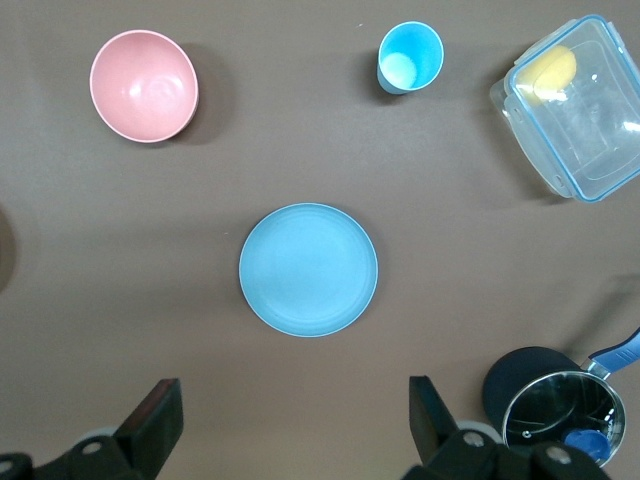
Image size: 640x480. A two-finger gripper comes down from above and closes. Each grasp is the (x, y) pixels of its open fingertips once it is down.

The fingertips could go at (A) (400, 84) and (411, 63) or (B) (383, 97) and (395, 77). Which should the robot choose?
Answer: B

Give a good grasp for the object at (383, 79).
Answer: [[378, 92], [392, 77]]

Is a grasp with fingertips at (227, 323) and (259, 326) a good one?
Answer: No

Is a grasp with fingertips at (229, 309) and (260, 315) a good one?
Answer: No

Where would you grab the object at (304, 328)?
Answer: [[233, 260], [265, 264]]

